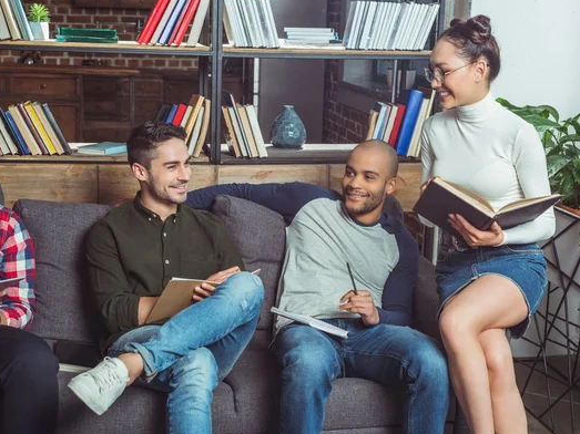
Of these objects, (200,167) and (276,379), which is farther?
(200,167)

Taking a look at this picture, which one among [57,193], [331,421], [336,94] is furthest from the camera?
[336,94]

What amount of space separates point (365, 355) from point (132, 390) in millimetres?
656

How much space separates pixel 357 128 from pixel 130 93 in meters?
1.91

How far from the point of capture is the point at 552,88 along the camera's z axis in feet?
11.5

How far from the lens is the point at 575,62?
3511 millimetres

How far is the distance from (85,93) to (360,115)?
2.18m

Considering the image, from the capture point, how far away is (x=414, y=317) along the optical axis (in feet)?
8.97

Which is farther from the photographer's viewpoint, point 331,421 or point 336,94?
point 336,94

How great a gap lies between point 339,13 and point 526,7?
8.52ft

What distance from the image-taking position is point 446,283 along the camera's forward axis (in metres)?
2.44

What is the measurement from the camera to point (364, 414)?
2.39m

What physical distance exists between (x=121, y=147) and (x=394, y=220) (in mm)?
1257

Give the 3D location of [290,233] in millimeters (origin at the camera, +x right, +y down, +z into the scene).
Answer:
(0, 52, 2773)

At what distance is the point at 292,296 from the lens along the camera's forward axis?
103 inches

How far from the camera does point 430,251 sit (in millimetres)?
3705

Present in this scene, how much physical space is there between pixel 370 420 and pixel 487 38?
1.14 m

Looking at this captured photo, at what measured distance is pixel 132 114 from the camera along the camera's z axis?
6.45 meters

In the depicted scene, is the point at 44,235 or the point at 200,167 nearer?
the point at 44,235

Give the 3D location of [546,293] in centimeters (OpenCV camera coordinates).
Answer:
(101, 30, 337)

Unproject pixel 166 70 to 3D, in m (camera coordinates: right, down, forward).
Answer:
(-0.96, -1.15, 6.66)

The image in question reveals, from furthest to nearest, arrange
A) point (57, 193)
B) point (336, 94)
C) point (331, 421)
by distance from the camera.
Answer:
1. point (336, 94)
2. point (57, 193)
3. point (331, 421)

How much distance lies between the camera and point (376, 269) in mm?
2683
